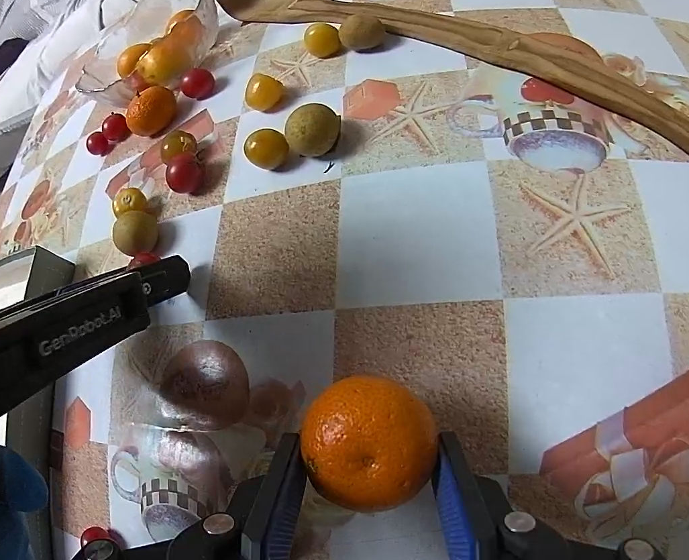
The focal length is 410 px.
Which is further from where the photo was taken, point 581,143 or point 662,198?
point 581,143

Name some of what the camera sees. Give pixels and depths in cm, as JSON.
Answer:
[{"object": "mandarin", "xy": [369, 442], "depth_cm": 9.8}]

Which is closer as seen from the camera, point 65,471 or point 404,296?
point 404,296

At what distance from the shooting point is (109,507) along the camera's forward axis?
17.3cm

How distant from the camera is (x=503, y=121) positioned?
0.567ft

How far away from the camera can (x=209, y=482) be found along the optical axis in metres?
0.159

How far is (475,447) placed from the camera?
0.131 meters

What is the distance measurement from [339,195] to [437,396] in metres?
0.098

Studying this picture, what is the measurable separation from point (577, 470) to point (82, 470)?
252 mm

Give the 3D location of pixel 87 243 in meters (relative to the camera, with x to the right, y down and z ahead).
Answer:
(-0.178, -0.031, 0.247)

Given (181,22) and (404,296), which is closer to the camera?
(404,296)

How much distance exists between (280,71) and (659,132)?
21.6 centimetres

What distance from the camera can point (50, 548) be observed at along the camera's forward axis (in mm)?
177

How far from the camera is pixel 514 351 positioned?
0.138m

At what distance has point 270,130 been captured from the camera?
0.633ft

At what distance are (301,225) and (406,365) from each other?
0.264 feet

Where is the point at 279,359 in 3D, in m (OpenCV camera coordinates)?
(-0.027, 0.033, 0.167)

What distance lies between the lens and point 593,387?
124 millimetres
